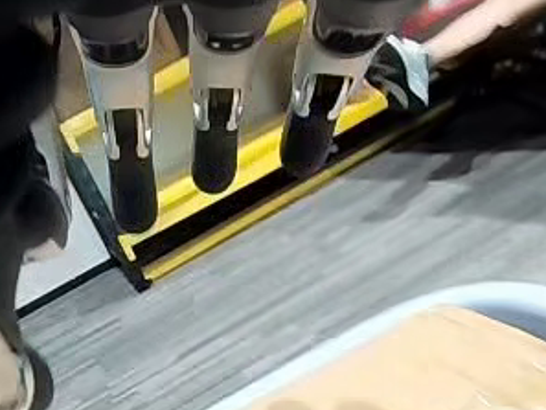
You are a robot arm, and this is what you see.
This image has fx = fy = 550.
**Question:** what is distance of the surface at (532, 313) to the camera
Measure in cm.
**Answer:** 21.3 centimeters

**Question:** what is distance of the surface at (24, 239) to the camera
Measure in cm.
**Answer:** 7.3 centimeters

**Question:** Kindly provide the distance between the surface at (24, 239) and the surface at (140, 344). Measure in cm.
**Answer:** 148.3 centimeters

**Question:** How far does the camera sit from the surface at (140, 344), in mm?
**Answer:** 1469 millimeters

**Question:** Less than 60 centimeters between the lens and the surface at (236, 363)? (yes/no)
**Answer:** No

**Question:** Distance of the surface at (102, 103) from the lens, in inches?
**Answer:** 4.8 inches

